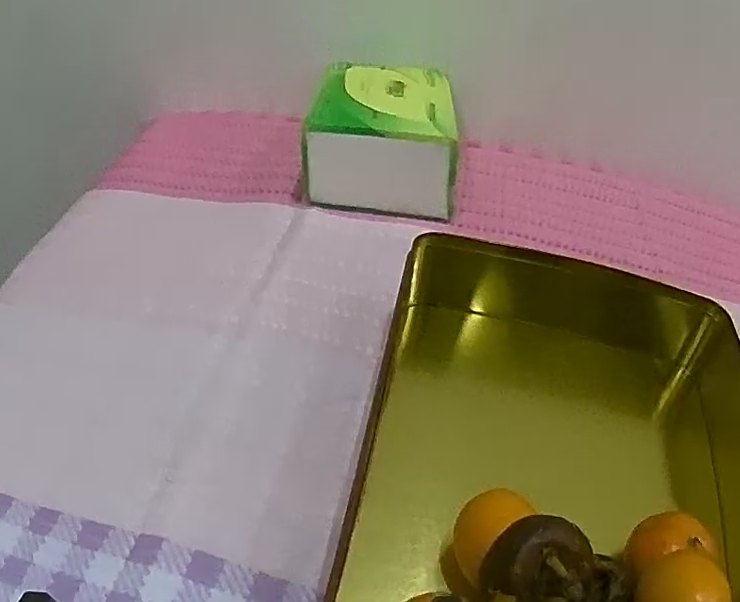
In this picture, how far from the camera is the spot at pixel <115, 463>, in mm? Answer: 243
Can you tell how far the spot at pixel <738, 355> is from the camera, in mm? Answer: 268
Say the depth of the spot at pixel <264, 274>. [mm] Answer: 349
is the spot at pixel <493, 518> closer than 140 mm to the camera
True or false? Answer: False
How far into the scene is the spot at pixel <222, 50>, counting from the camera, in mm? Answer: 482
Measure the spot at pixel <734, 456> to the spot at pixel <738, 355>, straight line. [mm] Answer: 48
